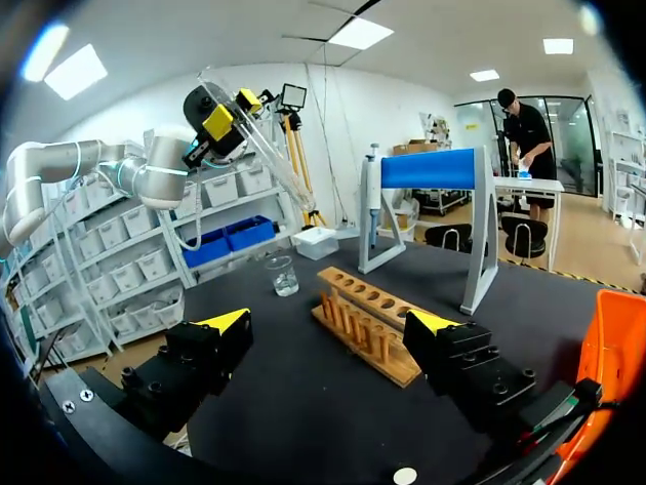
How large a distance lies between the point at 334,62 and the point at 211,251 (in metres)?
2.977

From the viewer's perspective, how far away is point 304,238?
0.696 m

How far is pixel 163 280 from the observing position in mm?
1507

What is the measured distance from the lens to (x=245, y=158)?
6.369 feet

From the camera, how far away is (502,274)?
1.139 feet

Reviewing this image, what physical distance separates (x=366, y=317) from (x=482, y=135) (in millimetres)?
6133

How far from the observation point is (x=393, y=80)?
3032 millimetres

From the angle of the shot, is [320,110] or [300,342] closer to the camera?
[300,342]

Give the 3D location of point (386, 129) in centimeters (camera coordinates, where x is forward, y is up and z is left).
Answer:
(312.0, 186.0, -103.3)

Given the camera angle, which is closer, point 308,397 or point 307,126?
point 308,397

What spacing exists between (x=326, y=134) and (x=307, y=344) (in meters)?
2.789

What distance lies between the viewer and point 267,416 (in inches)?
8.47

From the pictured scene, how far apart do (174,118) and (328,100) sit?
2.016 m

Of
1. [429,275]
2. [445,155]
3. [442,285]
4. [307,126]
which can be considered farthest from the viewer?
[307,126]

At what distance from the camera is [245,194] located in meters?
1.781

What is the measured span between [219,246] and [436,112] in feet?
16.522

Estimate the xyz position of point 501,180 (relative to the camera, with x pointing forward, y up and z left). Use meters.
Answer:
(1.340, 0.522, -1.548)

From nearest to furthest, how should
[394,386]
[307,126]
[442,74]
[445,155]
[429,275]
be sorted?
[394,386], [445,155], [429,275], [307,126], [442,74]

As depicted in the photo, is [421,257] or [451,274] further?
[421,257]

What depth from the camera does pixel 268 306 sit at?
48.9 centimetres

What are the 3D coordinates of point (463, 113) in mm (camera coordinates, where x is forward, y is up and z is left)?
(4124, 3462, -3781)

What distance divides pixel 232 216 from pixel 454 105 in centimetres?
607.2

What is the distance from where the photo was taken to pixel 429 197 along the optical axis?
308.0 cm
